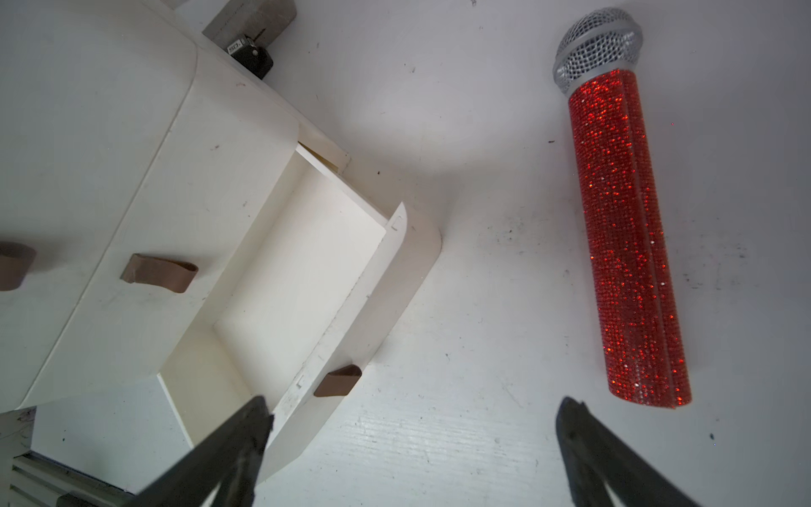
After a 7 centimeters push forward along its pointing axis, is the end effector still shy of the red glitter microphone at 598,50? Yes
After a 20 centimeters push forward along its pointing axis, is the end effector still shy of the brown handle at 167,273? No
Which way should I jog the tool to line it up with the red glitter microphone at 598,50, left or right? Pretty sure it's right.
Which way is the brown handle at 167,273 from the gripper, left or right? The answer is left.
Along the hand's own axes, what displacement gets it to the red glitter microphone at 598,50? Go 11.9 centimeters right, 11.4 centimeters up and 15.3 centimeters forward.
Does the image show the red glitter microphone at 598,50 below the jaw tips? No.
